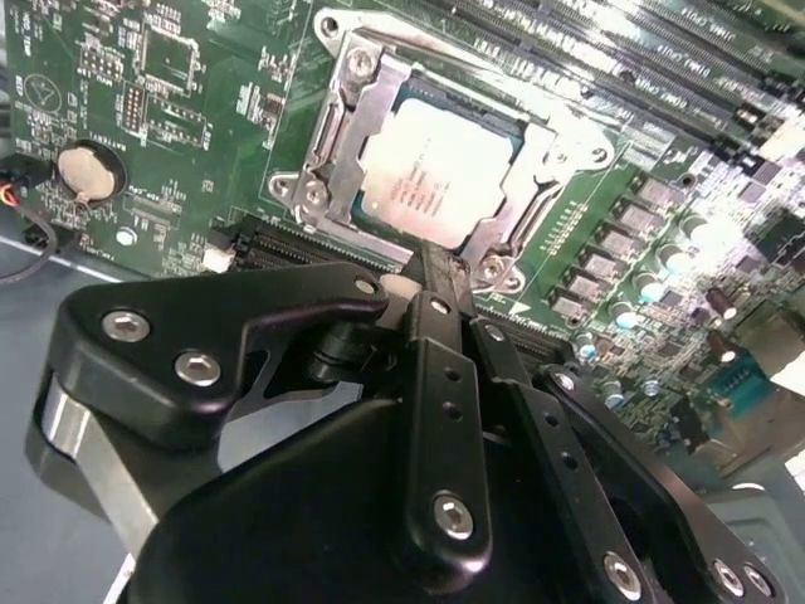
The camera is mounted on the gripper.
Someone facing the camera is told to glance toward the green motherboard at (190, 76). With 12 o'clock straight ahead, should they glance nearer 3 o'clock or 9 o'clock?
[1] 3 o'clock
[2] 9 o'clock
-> [1]
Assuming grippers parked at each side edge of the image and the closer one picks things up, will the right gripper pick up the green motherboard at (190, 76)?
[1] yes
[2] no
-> [2]
